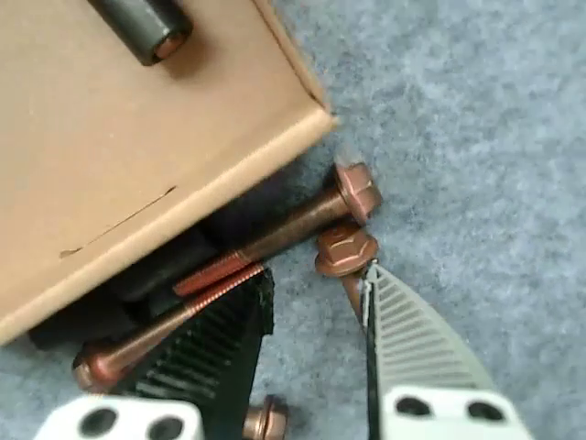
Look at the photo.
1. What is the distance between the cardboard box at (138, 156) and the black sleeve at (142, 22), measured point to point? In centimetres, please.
4.0 centimetres or so.
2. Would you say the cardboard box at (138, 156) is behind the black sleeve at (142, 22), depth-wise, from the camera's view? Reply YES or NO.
YES
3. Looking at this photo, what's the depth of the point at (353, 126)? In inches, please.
I'd estimate 5.0 inches.
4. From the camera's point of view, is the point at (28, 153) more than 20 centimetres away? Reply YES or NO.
NO
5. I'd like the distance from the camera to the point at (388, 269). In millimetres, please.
140 millimetres.
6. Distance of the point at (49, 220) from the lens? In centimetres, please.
I'd estimate 13.5 centimetres.
